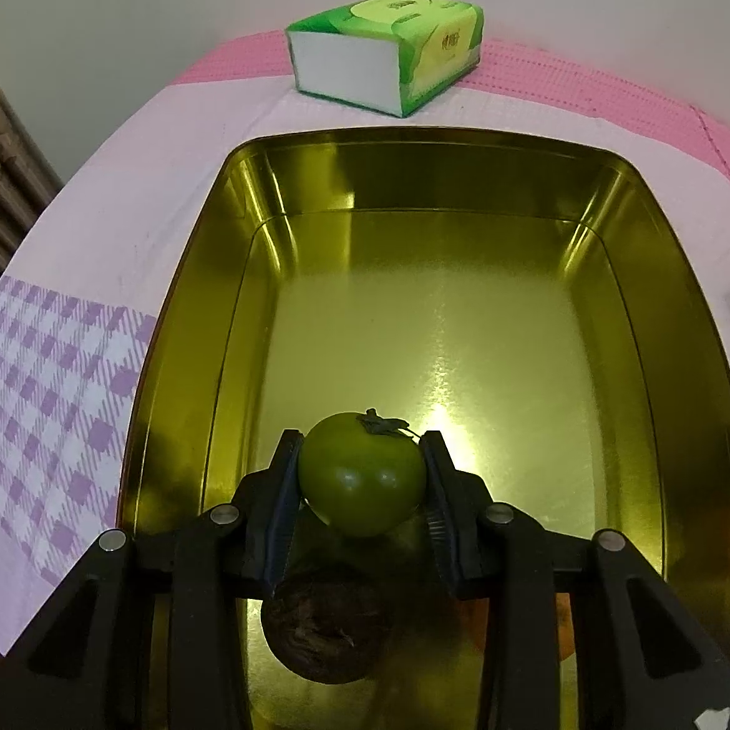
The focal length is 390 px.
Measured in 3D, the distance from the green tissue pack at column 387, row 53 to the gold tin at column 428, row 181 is 4 in.
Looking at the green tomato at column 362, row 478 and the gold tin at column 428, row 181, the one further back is the gold tin.
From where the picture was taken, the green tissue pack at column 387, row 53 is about 7 in away.
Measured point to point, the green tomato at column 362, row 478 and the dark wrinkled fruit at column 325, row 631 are 2 in apart.
